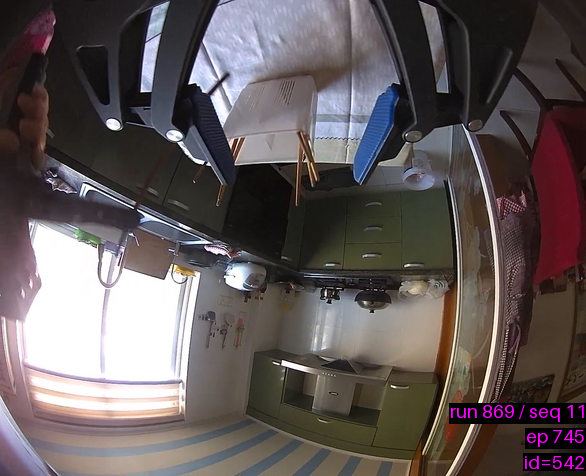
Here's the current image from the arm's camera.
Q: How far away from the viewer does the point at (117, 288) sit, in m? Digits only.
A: 1.18
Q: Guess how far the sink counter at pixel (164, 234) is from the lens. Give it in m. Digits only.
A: 1.30
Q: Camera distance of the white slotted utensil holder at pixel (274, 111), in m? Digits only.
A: 0.29
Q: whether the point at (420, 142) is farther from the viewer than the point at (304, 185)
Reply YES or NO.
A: NO
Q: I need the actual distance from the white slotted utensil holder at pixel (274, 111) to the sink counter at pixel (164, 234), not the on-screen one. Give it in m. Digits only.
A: 1.31
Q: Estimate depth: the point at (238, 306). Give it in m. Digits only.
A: 2.03
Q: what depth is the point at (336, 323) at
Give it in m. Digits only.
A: 2.14
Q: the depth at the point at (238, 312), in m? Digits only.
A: 2.02
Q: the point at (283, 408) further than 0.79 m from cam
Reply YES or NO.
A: YES
